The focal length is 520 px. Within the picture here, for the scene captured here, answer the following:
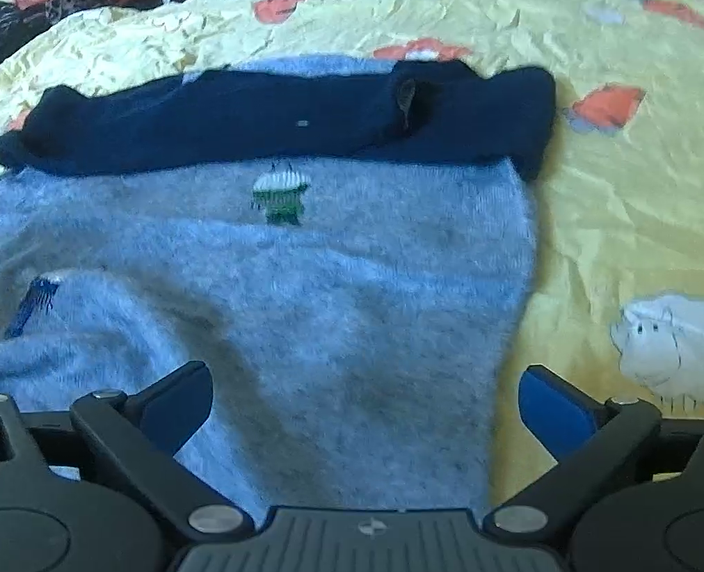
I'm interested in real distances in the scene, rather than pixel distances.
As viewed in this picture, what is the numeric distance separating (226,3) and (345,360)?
749mm

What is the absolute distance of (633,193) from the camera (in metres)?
0.263

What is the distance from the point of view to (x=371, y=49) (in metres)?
0.494

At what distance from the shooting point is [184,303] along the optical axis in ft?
0.767

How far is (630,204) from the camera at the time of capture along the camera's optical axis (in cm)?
25.6

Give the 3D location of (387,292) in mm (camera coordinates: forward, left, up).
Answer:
(226, -15, -3)

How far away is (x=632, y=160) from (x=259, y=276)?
0.784 ft

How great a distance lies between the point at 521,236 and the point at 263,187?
153mm

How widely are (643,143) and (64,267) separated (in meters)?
0.378

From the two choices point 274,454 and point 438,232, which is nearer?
point 274,454

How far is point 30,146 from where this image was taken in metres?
0.375

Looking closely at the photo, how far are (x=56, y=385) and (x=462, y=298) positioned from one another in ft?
0.607

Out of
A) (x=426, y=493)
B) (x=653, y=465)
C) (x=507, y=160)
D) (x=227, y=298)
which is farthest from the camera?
(x=507, y=160)

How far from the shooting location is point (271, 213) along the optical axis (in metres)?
0.284

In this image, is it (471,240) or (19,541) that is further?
(471,240)

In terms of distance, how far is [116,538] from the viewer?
51 mm

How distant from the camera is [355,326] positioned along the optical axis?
0.699ft

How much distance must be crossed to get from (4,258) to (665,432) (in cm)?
35.4

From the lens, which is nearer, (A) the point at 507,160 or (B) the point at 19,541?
(B) the point at 19,541

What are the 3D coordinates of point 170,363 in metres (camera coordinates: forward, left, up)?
(0.189, 0.069, -0.030)

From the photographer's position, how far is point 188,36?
61.6 cm

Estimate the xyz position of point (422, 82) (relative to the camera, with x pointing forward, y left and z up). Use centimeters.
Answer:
(37.1, -5.3, 15.4)

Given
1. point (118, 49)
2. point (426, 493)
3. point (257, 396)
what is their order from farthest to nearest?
point (118, 49) > point (257, 396) > point (426, 493)
